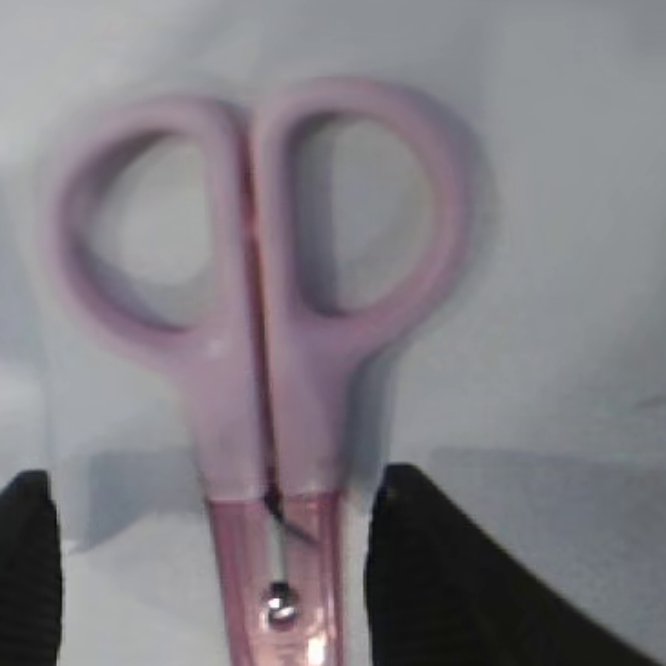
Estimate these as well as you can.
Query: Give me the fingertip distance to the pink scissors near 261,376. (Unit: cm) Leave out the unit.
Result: 1.7
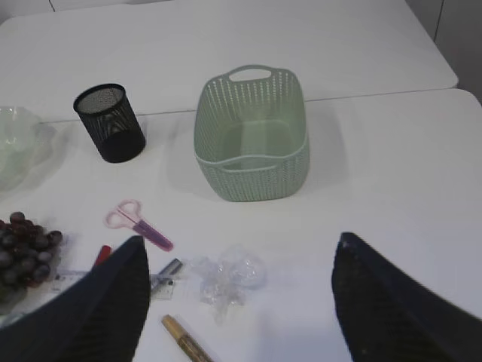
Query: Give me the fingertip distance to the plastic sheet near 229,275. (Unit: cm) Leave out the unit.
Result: 34.6
